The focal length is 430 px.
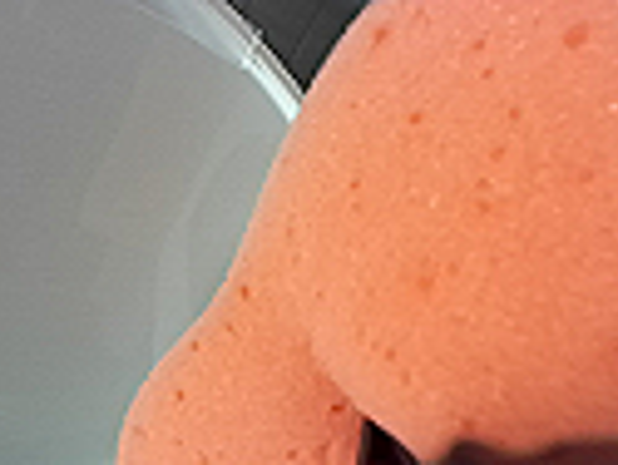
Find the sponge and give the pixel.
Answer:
[521, 225]

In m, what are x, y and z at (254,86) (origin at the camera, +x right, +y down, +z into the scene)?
(-0.031, -0.086, 0.256)

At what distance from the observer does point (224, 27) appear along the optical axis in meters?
0.229

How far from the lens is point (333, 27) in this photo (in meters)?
0.558

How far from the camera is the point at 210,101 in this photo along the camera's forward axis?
0.818ft

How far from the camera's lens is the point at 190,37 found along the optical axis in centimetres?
23.1

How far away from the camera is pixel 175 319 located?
0.957ft

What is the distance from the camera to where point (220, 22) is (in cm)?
22.7

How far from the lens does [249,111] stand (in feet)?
0.857

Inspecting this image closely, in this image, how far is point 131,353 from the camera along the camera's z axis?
0.932 ft

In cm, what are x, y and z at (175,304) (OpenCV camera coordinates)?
(-8.7, 4.7, 28.8)
